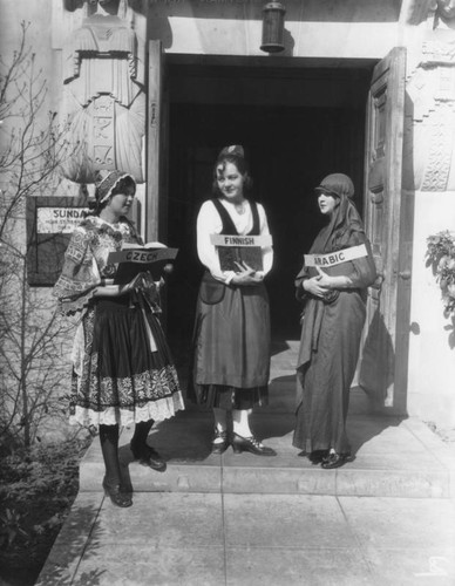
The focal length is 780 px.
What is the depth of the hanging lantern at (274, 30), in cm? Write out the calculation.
Edges: (272, 0), (272, 54)
True size ≈ 38.8 cm
Apparent size = 54 - 0 = 54 px
Depth = focal length · true size / apparent size = 780 · 38.8 / 54 = 560.4 cm
